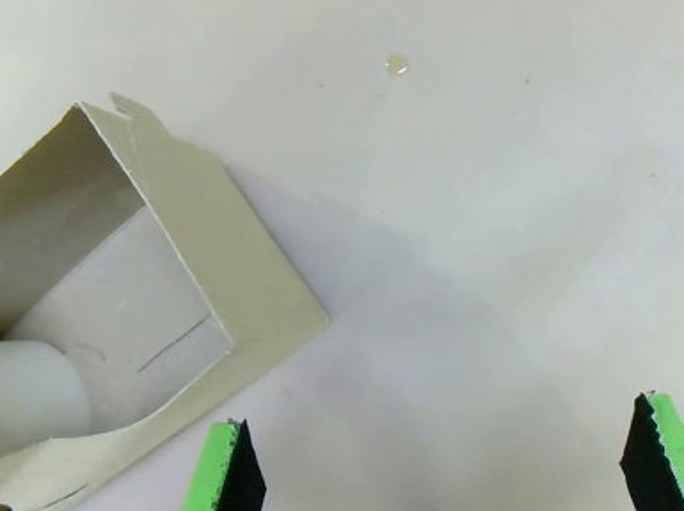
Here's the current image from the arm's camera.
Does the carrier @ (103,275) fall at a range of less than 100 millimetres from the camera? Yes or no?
no
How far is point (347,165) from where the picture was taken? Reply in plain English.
Judging by eye, point (347,165) is 249 millimetres from the camera.
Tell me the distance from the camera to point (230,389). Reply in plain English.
The distance between the lens and point (230,389) is 231 millimetres.
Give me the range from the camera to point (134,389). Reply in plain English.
The distance from the camera to point (134,389) is 266 millimetres.
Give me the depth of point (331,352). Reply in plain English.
Point (331,352) is at a depth of 247 millimetres.
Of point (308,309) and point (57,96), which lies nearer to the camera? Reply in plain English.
Weighing point (308,309) against point (57,96) for camera distance, the nearer is point (308,309).
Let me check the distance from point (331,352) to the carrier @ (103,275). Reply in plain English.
The 3D distance between point (331,352) and the carrier @ (103,275) comes to 108 millimetres.
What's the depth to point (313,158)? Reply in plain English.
The camera depth at point (313,158) is 253 millimetres.
